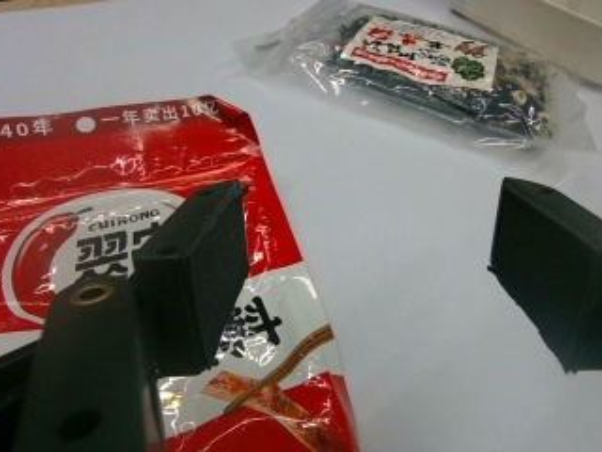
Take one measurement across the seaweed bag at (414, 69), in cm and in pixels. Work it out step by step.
True size ≈ 26.9 cm
Edges: (287, 27), (583, 125)
Size in the image = √((583 - 287)² + (125 - 27)²) = 312 px
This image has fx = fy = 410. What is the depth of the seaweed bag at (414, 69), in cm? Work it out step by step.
Depth = focal length × true size / size in the image = 410 × 26.9 / 312 = 35.3 cm
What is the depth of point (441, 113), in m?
0.30
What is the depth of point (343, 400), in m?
0.16
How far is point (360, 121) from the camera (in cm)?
30.0
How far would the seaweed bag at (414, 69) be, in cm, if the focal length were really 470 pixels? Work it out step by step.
Depth = focal length × true size / size in the image = 470 × 26.9 / 312 = 40.5 cm
